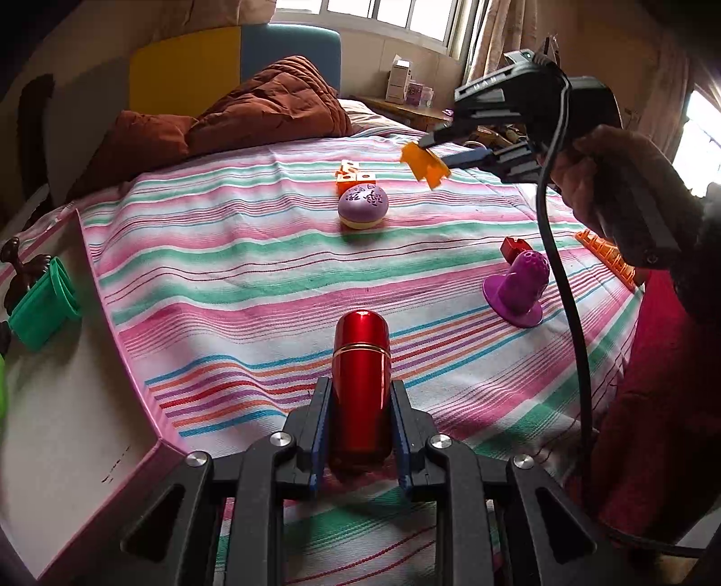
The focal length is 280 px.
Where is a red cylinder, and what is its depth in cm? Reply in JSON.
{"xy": [361, 383], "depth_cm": 10.8}
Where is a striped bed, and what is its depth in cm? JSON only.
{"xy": [253, 253], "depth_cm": 18.5}
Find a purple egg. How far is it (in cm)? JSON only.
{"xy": [363, 208], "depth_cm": 20.9}
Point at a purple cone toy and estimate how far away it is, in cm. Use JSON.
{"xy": [518, 289], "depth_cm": 17.4}
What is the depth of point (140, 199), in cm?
21.7
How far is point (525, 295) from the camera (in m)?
0.172
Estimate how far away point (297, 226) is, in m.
0.215
